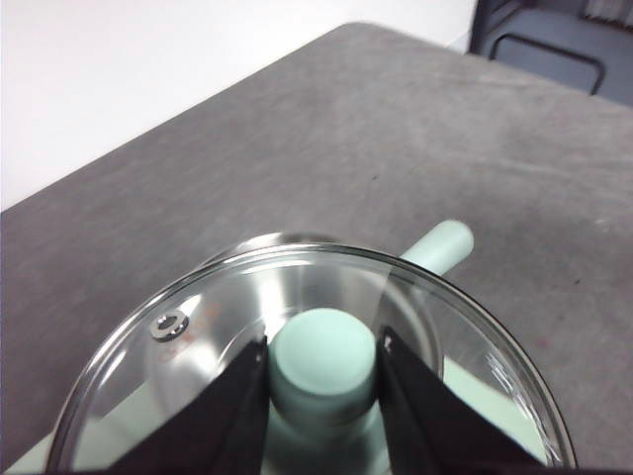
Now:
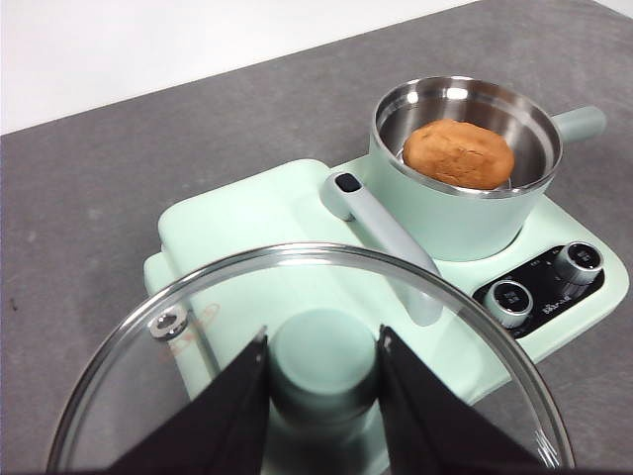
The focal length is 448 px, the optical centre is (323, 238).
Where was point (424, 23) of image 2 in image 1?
[231, 97]
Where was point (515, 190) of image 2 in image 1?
hidden
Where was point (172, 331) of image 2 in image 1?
moved
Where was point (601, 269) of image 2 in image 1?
hidden
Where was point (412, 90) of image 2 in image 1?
hidden
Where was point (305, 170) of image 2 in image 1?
hidden
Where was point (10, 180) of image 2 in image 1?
out of view
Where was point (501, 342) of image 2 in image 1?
moved
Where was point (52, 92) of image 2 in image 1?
out of view
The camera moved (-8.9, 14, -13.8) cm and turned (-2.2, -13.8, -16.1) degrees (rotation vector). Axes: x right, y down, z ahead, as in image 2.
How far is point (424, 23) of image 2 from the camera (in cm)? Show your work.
Same point in image 1: (231, 97)
Lens distortion: small
Without the rotation = (231, 97) rotated by (2.2, 13.8, 16.1) degrees = (383, 74)
Disparity in y = 74 - 23 = 51 px
Pixels from centre = 74 - 238 = -164 px
Depth = (focal length * move down - pixels from centre * move ahead) / disparity = (448 * 14 - (-164) * (-13.8)) / 51 = (6272 - 2263.2) / 51 = 4008.8 / 51 = 78.6 cm
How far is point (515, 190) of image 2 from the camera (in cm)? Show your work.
Same point in image 1: hidden, so can't triangulate
Estimated depth: about 33.5 cm
